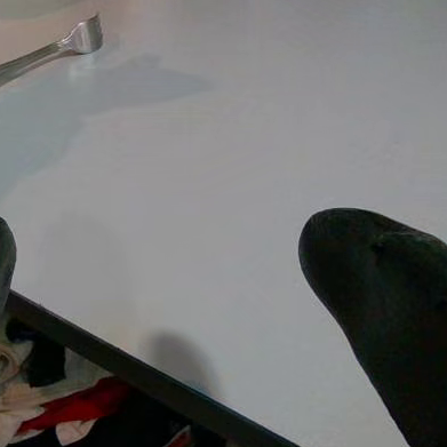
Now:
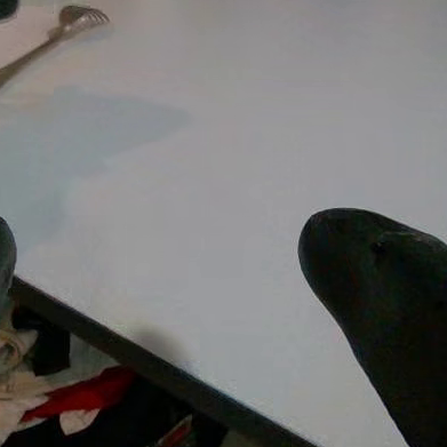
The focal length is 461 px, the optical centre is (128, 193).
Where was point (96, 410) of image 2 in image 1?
[92, 421]
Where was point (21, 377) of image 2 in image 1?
[16, 389]
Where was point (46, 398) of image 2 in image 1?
[42, 409]
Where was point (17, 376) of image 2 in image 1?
[13, 388]
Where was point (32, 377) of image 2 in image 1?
[28, 389]
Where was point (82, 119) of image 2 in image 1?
[57, 120]
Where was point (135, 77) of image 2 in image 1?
[111, 80]
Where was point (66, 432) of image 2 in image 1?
[63, 443]
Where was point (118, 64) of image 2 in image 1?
[96, 69]
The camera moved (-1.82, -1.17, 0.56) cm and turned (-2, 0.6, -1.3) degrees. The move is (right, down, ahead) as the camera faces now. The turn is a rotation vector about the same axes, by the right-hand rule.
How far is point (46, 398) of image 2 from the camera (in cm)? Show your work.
Same point in image 1: (42, 409)
Lens distortion: small
Corrected for the turn = (42, 409) rotated by (2, -0.6, 1.3) degrees = (34, 388)
Parallax in x = 34 − 46 = -12 px
Pixels from centre = 34 − 128 = -94 px
Depth = (focal length × move right − pixels from centre × move ahead) / parallax = (461 × (-1.82) − (-94) × 0.56) / (-12) = (-839.02 − (-52.64)) / (-12) = -786.38 / (-12) = 65.5 cm
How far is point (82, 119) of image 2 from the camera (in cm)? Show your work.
Same point in image 1: (57, 120)
Lens distortion: small
Corrected for the turn = (57, 120) rotated by (2, -0.6, 1.3) degrees = (53, 102)
Parallax in x = 53 − 82 = -29 px
Pixels from centre = 53 − 128 = -75 px
Depth = (focal length × move right − pixels from centre × move ahead) / parallax = (461 × (-1.82) − (-75) × 0.56) / (-29) = (-839.02 − (-42)) / (-29) = -797.02 / (-29) = 27.5 cm
